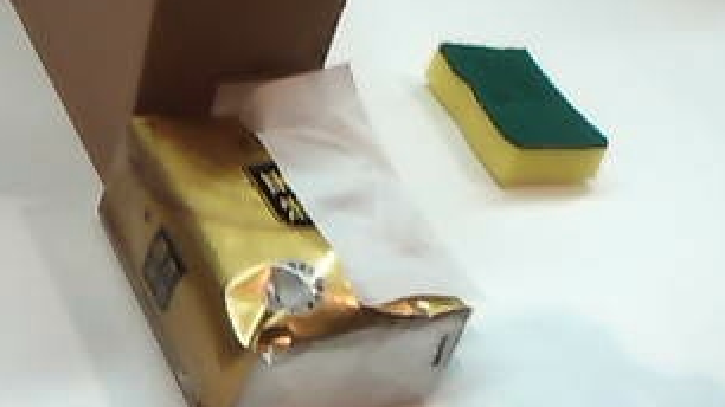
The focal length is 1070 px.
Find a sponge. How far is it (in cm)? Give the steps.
Pixel: (531, 140)
Edge pixels: (446, 42), (572, 184)
Size in the image = sqrt((572 - 446)^2 + (184 - 42)^2) = 190 px
Real size ≈ 11.6 cm
Distance from the camera = focal length * real size / size in the image = 1070 * 11.6 / 190 = 65.3 cm
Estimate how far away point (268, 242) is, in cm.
40.4
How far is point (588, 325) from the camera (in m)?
0.527
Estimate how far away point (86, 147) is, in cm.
51.3
